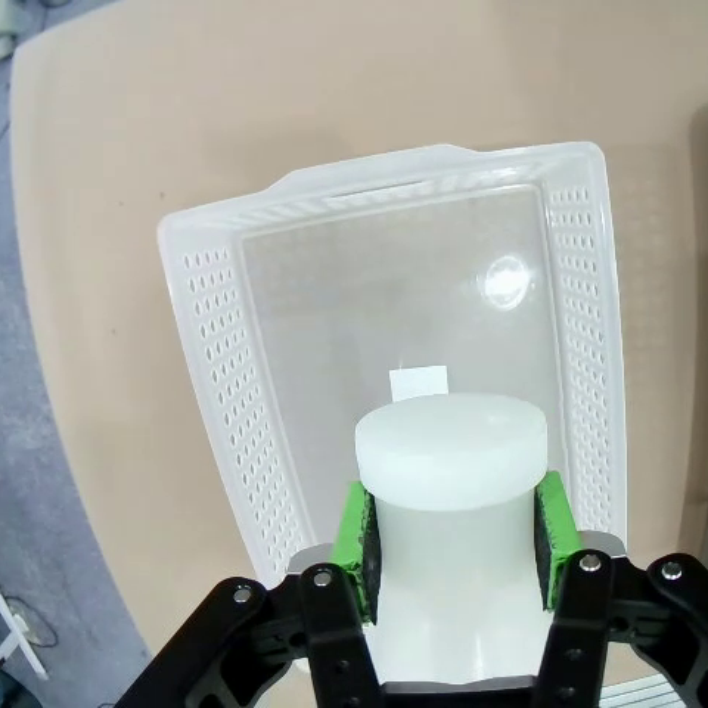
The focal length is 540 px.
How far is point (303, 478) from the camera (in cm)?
34.1
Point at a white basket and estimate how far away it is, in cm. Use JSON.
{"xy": [339, 276], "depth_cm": 30.8}
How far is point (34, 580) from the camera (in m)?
1.34
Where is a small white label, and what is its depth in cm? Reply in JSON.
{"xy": [435, 375], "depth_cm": 32.2}
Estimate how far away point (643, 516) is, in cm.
36.0
